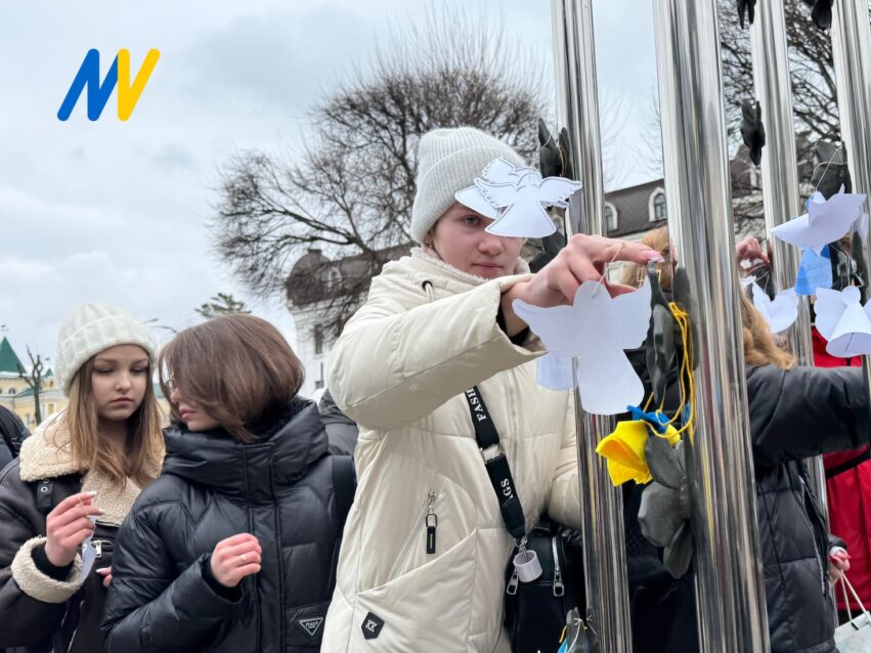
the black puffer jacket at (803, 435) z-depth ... 9 feet
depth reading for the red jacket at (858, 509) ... 14 feet
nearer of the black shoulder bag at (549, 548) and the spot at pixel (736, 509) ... the spot at pixel (736, 509)
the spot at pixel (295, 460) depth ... 11 feet
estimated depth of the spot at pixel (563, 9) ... 7 feet
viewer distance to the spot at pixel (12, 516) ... 13 feet
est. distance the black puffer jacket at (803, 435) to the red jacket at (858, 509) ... 5 feet
